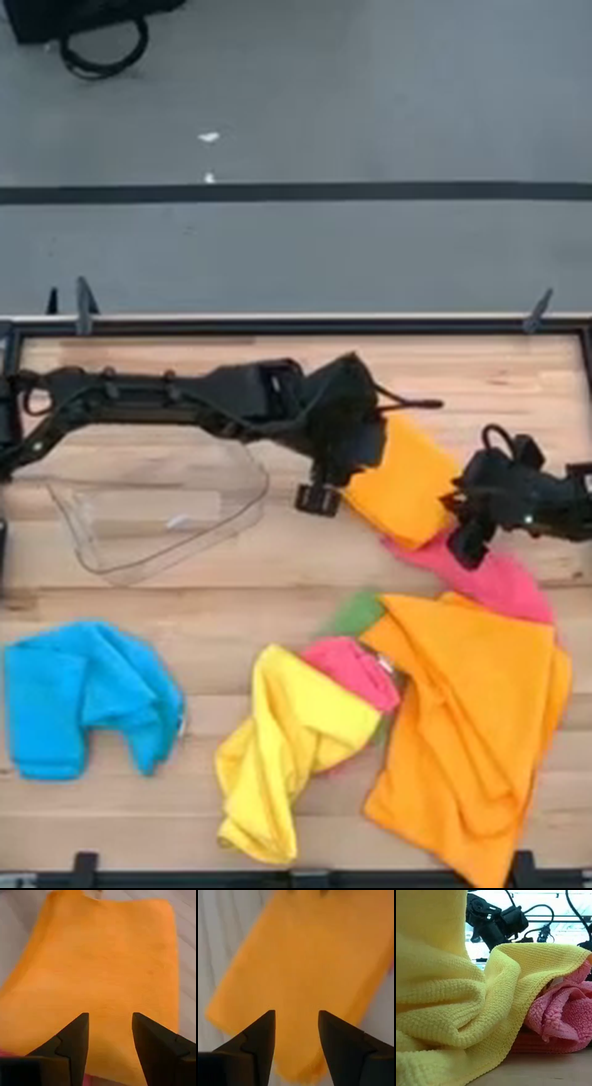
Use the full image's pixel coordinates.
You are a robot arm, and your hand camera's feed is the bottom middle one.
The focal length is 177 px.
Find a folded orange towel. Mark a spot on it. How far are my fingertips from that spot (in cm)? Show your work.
Where the fingertips would meet: pixel (300, 1020), depth ≈ 11.0 cm
Folded orange towel: pixel (315, 961), depth ≈ 18.0 cm
Ahead = object depth - fingertip depth = 18.0 - 11.0 = 7.0 cm
Right of the fingertips ≈ 2.2 cm
Down from the fingertips ≈ -4.8 cm
Straight-line distance = √(ahead² + right² + down²) = √(7.0² + 2.2² + (-4.8)²) = 8.8 cm
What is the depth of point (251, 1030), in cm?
7.6
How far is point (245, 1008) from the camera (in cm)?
19.1
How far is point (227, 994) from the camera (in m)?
0.201
